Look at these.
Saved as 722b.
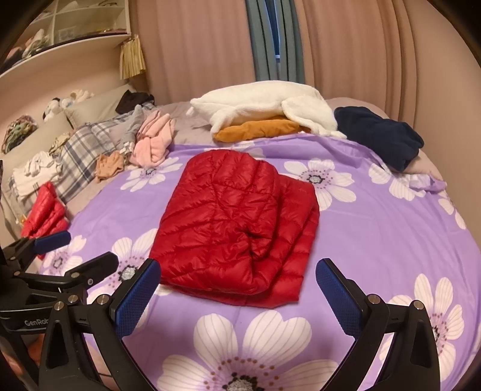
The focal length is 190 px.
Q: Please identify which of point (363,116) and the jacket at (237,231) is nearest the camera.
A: jacket at (237,231)
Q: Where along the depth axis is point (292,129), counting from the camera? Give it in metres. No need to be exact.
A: 0.55
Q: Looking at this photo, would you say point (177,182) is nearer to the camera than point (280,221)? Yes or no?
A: No.
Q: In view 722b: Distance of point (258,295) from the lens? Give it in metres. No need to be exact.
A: 0.23
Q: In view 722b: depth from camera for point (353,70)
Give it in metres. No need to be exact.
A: 0.85
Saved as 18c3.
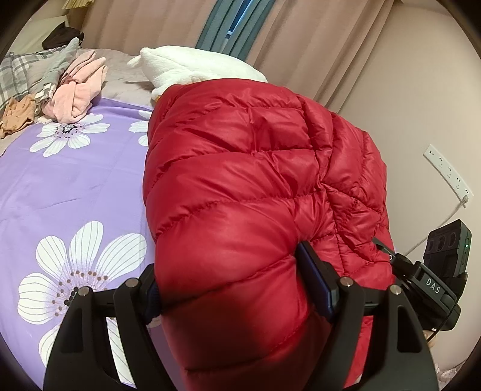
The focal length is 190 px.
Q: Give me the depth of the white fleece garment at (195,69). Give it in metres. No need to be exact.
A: 0.39
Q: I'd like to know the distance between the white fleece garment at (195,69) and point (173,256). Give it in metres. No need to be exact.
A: 0.48
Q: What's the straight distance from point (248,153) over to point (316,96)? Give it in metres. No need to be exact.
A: 1.49
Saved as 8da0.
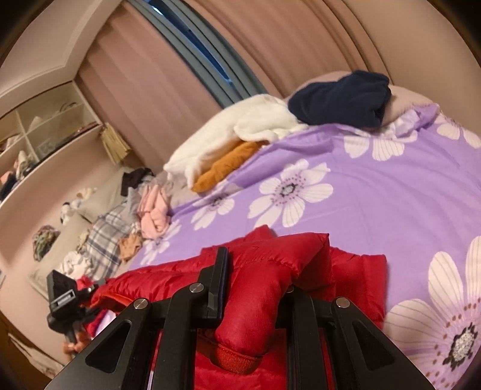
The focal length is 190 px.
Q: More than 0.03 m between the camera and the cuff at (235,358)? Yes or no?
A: Yes.
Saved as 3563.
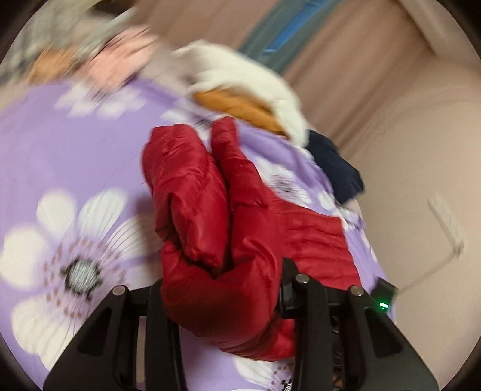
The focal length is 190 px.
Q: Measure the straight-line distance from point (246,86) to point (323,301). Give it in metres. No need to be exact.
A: 0.64
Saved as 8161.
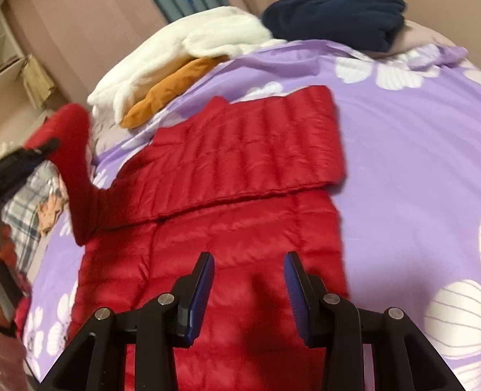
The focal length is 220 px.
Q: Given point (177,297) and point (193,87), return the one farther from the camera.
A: point (193,87)
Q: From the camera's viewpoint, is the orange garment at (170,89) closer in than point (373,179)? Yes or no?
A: No.
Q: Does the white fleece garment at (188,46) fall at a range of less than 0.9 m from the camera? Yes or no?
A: Yes.
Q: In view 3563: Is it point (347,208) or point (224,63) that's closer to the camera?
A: point (224,63)
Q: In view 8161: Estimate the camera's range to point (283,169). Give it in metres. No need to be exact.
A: 0.24
